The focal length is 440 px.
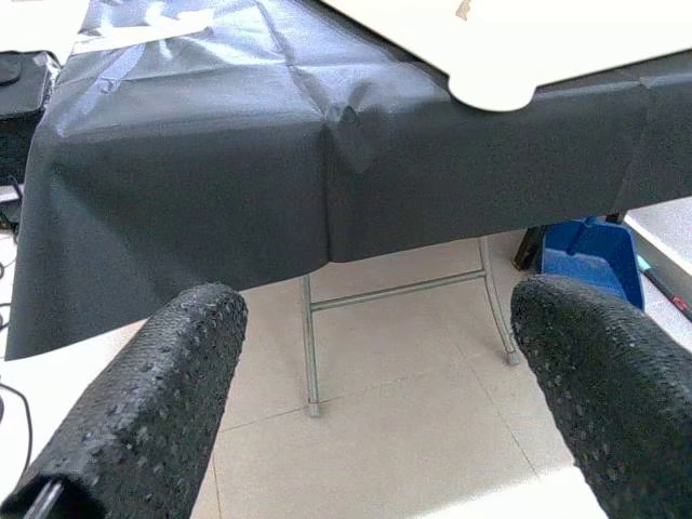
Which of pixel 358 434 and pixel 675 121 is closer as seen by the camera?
pixel 675 121

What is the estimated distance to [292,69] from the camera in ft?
0.935

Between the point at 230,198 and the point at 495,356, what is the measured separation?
2.844 feet

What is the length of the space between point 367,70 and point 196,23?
160mm

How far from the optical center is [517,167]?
0.284 m

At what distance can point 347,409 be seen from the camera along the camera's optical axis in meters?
0.882

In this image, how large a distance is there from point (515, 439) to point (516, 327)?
2.866 ft

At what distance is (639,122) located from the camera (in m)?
0.297

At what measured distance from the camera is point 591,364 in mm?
74

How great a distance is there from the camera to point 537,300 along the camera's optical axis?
92 millimetres

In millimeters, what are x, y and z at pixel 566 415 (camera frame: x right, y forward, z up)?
(41, 81, -30)

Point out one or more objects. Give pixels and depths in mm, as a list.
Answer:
- blue bin [589, 253]: 1201 mm

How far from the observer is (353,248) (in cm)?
29.1

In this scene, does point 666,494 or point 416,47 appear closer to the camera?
point 666,494

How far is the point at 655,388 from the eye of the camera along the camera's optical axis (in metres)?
0.061

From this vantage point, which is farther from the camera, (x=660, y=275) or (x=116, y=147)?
(x=660, y=275)

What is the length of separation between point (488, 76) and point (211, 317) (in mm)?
253

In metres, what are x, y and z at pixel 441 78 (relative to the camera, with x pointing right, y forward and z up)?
(0.057, 0.270, 0.111)
